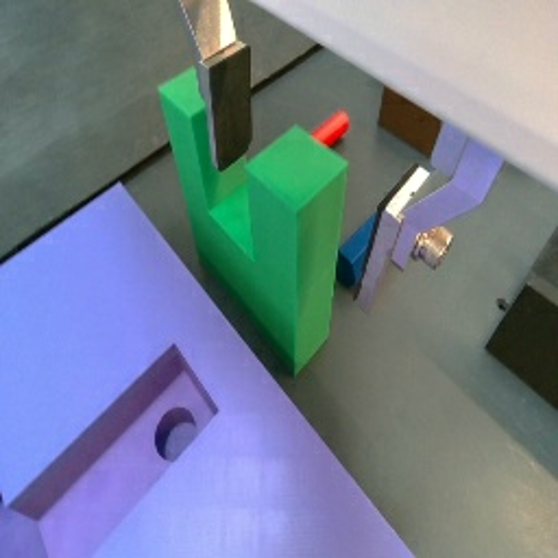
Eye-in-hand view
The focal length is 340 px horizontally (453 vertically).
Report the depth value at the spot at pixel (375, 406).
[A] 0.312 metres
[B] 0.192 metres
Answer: [B] 0.192 metres
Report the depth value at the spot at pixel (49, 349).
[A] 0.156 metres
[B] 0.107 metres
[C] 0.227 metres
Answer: [A] 0.156 metres
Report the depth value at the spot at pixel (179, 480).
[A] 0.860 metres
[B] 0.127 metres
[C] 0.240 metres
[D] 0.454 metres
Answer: [B] 0.127 metres
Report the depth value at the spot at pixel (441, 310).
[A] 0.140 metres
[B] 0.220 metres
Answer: [B] 0.220 metres
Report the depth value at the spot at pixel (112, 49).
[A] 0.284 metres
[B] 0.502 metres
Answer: [A] 0.284 metres
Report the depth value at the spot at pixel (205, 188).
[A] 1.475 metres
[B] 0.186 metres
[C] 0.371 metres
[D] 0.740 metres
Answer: [B] 0.186 metres
